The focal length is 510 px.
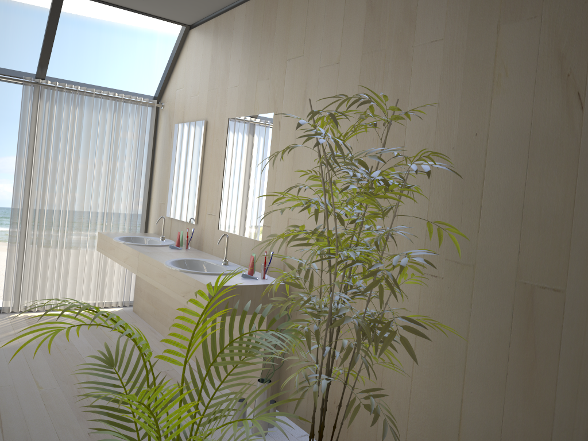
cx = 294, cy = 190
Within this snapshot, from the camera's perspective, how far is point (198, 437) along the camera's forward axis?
145cm

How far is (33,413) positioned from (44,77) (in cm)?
300

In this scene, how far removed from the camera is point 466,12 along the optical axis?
2176 millimetres

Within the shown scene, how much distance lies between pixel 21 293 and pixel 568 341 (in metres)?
4.41

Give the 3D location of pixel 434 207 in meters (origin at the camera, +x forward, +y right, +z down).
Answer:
(2.24, 0.62, 0.08)

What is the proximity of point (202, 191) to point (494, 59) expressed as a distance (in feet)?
8.95

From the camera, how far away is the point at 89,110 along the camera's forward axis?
4744 mm

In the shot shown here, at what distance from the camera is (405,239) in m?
2.36

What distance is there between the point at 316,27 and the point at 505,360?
6.87 ft

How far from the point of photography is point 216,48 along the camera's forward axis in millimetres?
4196

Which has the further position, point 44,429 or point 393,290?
point 44,429

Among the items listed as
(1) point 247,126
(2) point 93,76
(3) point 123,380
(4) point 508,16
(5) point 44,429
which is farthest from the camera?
(2) point 93,76

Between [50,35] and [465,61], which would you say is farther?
[50,35]

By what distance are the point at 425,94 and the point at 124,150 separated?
11.3 feet

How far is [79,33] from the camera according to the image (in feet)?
45.8

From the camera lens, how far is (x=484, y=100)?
6.78 ft

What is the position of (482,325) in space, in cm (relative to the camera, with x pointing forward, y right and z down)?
(200, 74, 53)

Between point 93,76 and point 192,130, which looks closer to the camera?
point 192,130

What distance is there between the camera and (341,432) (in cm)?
261

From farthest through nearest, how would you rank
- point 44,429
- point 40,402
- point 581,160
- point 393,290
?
point 40,402 > point 44,429 > point 581,160 > point 393,290

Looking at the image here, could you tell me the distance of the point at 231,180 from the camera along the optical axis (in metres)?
3.82

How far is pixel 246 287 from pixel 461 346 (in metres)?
1.29

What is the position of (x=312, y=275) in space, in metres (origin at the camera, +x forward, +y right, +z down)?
(2.05, 0.07, 0.35)
